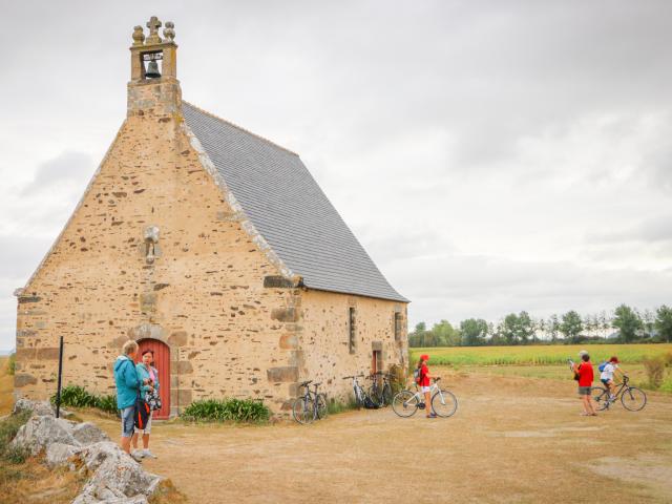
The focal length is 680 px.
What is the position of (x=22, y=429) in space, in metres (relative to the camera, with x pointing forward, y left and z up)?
(9.77, 4.51, -2.56)

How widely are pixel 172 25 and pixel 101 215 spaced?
572 centimetres

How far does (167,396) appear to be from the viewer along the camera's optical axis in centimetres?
1773

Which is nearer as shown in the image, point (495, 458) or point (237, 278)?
point (495, 458)

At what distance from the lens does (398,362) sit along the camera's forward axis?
83.9ft

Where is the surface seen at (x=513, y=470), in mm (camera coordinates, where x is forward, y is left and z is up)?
(10219, -2678, -3294)

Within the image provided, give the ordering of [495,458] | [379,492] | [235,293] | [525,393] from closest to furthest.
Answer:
[379,492] → [495,458] → [235,293] → [525,393]

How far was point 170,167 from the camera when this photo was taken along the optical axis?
1853 cm

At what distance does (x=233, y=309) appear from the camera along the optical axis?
17.5 m

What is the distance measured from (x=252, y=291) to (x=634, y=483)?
34.0 feet

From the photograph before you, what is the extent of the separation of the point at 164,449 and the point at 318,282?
7225mm

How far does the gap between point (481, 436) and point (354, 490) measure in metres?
5.72

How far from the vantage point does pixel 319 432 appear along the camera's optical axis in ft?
50.0

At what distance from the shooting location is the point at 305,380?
17.3 meters

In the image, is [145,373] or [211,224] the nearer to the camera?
[145,373]

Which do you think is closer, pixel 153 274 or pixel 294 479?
pixel 294 479

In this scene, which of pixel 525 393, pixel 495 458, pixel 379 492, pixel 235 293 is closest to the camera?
pixel 379 492

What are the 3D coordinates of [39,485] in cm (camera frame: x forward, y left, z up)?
(809, 354, -278)

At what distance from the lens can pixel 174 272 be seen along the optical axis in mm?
18172

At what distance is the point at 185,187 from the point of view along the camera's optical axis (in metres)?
18.3

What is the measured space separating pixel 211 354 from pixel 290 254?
3421mm

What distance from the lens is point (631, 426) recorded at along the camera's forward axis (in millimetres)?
15211

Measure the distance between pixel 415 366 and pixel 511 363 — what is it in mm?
19706
